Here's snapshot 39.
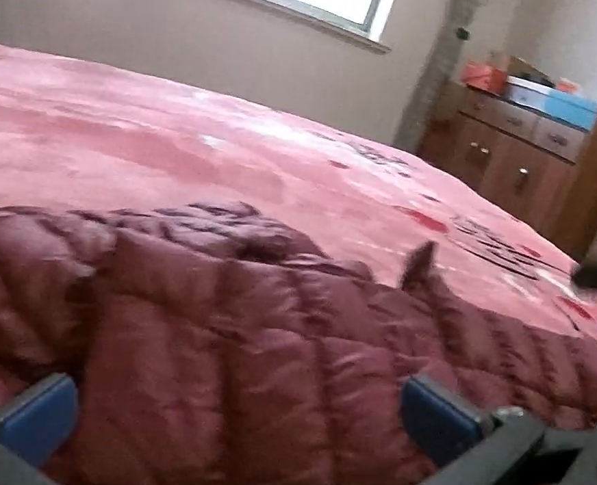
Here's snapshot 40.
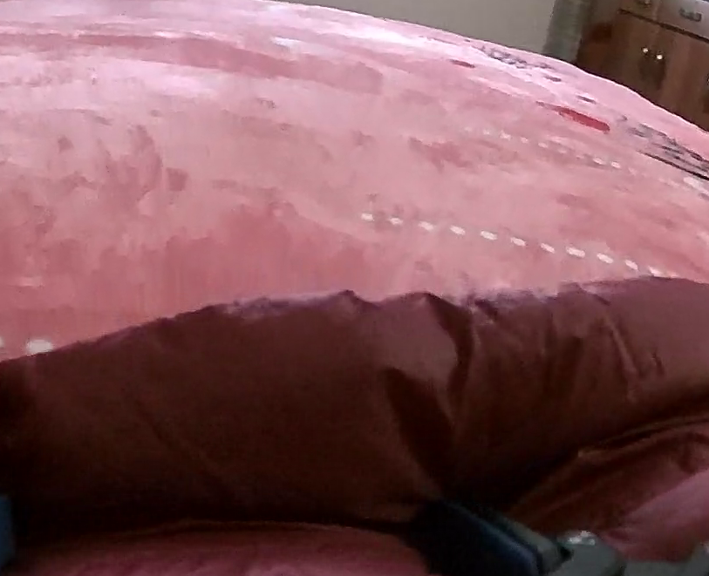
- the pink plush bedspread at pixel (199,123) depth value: 38.0 cm
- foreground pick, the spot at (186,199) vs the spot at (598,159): The spot at (186,199)
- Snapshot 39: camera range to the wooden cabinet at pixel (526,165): 186.7 cm
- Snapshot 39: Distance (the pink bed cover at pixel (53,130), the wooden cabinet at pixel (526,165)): 179.3 cm
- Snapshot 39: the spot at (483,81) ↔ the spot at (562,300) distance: 178.5 cm
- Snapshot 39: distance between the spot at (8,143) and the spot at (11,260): 33.1 cm
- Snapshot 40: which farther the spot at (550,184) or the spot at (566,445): The spot at (550,184)
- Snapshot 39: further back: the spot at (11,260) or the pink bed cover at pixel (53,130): The pink bed cover at pixel (53,130)
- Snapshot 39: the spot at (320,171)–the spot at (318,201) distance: 16.2 cm
